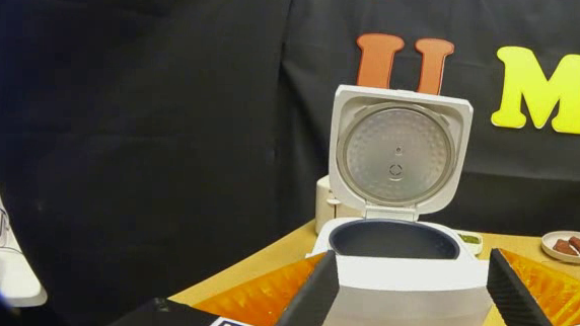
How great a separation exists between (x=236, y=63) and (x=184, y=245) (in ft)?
2.064

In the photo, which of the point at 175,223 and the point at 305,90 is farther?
the point at 305,90

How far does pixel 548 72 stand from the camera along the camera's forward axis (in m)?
0.723

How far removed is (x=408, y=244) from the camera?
0.509m

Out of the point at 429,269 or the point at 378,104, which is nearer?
the point at 429,269

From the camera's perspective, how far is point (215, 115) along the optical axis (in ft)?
3.063

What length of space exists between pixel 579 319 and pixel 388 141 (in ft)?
1.495

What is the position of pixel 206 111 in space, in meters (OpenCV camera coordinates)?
(-0.251, -0.151, 0.911)

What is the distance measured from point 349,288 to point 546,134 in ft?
2.896

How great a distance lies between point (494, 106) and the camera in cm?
82.5

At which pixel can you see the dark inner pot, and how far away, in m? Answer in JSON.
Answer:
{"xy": [394, 241], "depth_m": 0.517}

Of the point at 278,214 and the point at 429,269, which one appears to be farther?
the point at 278,214

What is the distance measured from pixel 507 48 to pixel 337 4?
0.608 meters

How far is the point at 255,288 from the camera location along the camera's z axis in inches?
5.02

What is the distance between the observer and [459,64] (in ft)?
2.803

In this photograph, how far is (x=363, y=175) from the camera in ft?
1.735

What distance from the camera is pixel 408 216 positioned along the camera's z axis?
0.535 metres

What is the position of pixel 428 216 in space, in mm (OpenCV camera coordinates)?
(426, 204, 955)
